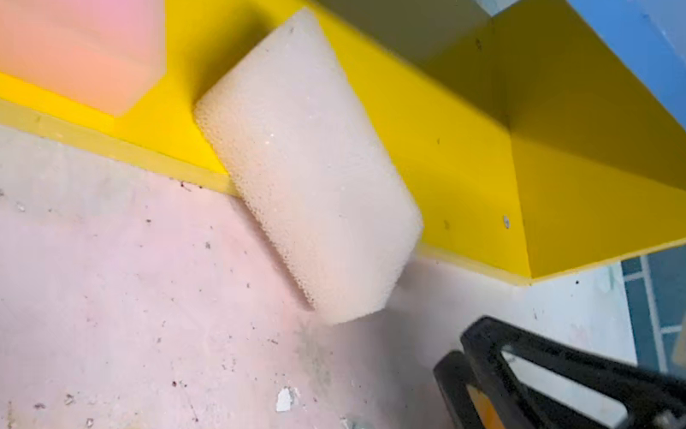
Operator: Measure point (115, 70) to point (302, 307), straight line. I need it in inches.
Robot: 5.5 in
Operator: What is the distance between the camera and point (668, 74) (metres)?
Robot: 0.246 m
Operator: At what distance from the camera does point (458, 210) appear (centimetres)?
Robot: 41.8 cm
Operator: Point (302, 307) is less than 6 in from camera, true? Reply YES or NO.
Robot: NO
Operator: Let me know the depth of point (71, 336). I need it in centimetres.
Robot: 18.0 cm
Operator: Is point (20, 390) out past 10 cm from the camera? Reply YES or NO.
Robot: YES
